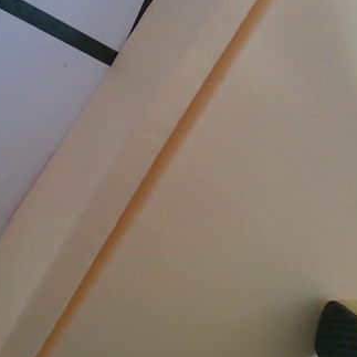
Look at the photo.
Along the camera's viewing axis, the paper box at (291, 178) is 3 inches out.
For alignment with the paper box at (291, 178), the direction of travel is right.
